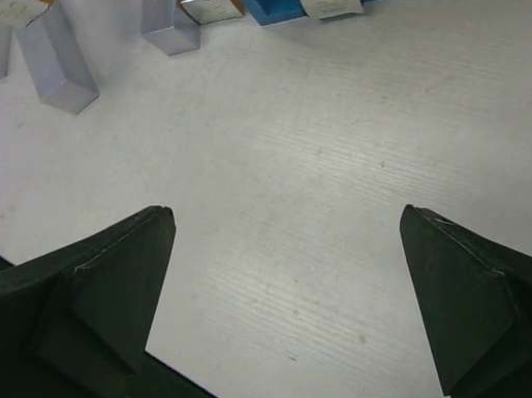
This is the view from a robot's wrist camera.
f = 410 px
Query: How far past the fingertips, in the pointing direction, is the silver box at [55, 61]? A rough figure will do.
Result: 10 in forward.
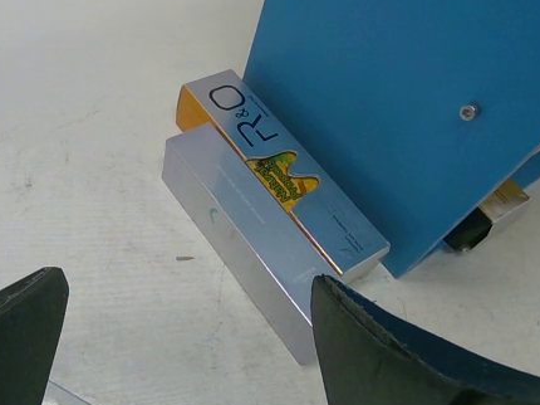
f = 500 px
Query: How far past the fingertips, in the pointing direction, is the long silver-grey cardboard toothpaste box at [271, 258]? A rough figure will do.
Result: 4 in forward.
